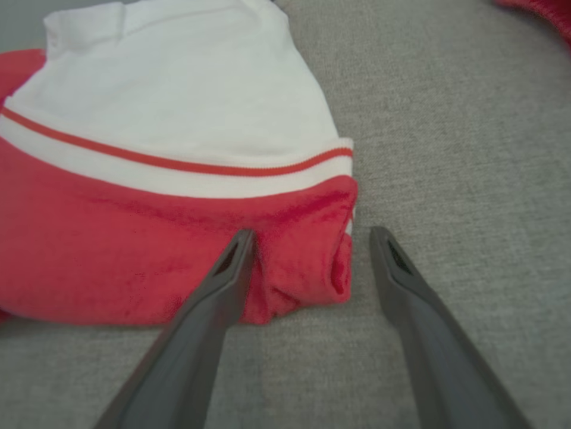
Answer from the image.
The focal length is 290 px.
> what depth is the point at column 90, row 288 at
0.105 m.
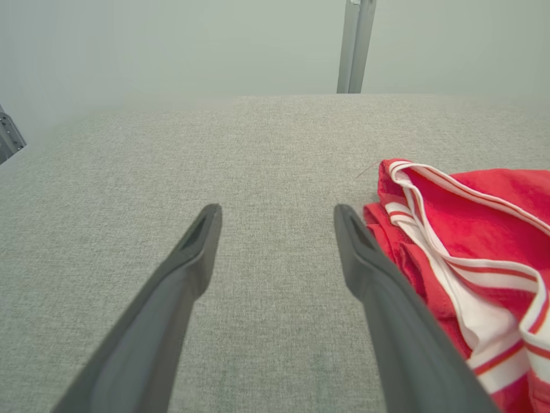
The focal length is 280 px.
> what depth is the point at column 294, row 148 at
0.298 m.
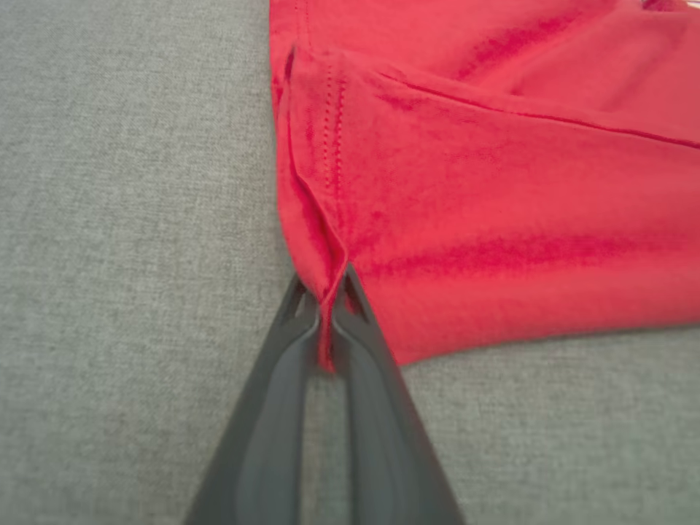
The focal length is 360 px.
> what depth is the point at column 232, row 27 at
0.157 m.
